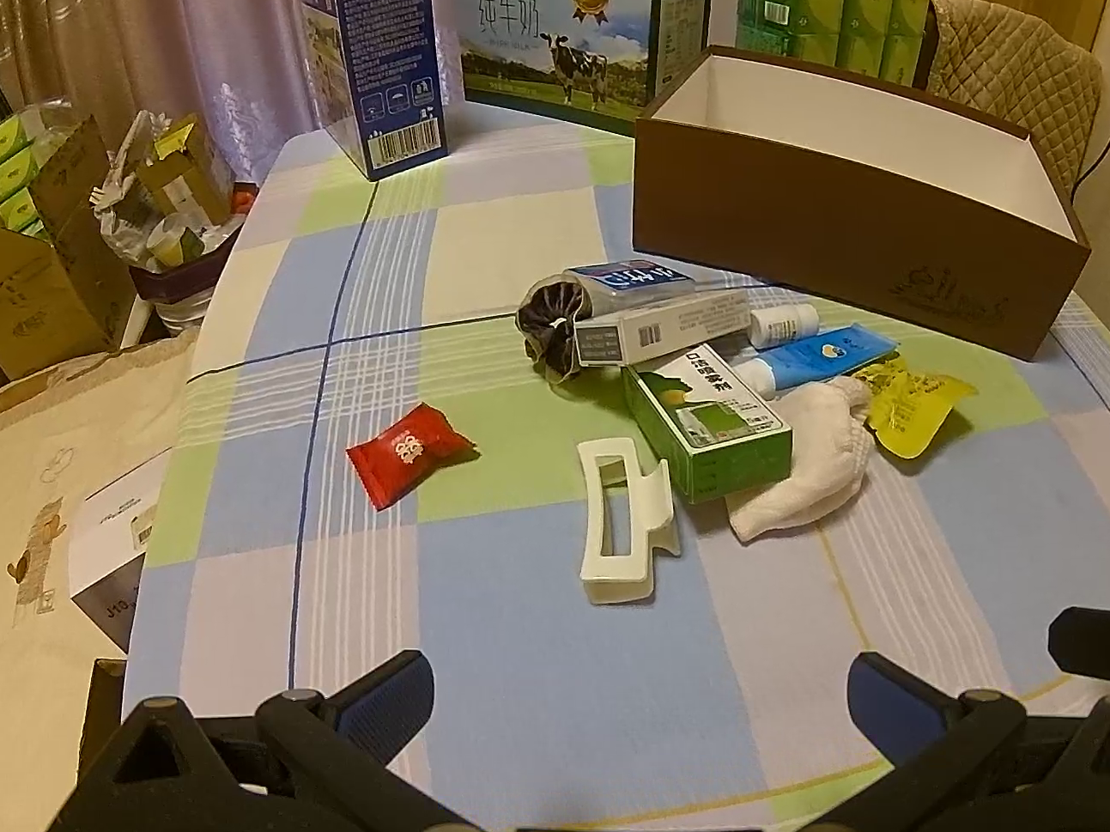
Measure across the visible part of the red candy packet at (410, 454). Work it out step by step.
True size ≈ 3.6 cm
Edges: (392, 424), (425, 478)
Apparent size = √((425 - 392)² + (478 - 424)²) = 63 px
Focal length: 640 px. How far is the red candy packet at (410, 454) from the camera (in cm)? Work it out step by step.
Depth = focal length · true size / apparent size = 640 · 3.6 / 63 = 36.6 cm
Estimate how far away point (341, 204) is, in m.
0.536
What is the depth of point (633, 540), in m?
0.309
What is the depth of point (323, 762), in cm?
7.3
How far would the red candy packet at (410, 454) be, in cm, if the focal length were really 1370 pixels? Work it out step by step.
Depth = focal length · true size / apparent size = 1370 · 3.6 / 63 = 78.3 cm
